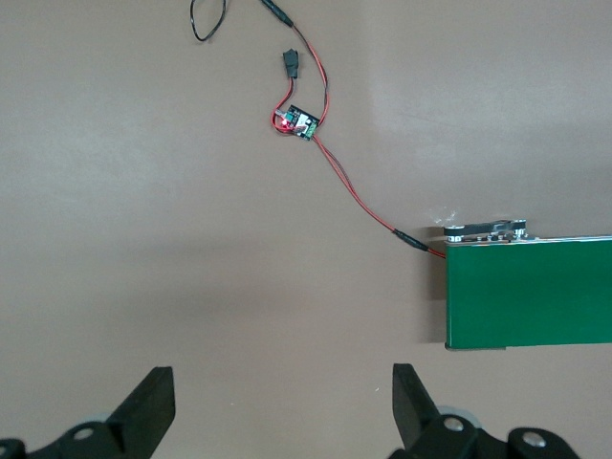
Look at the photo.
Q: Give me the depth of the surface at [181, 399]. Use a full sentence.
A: The surface at [181, 399] has a depth from the camera of 63.6 centimetres.
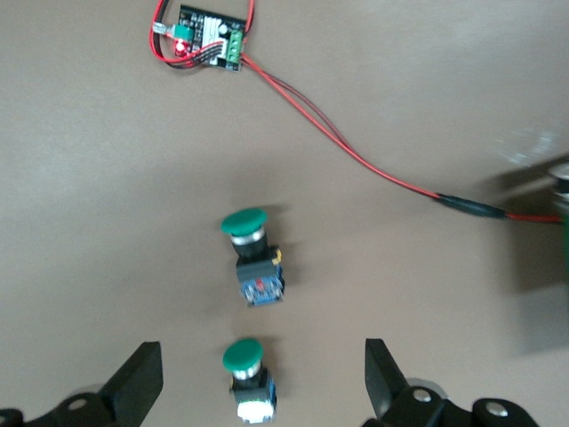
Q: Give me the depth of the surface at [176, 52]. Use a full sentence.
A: The surface at [176, 52] has a depth from the camera of 25.0 centimetres.
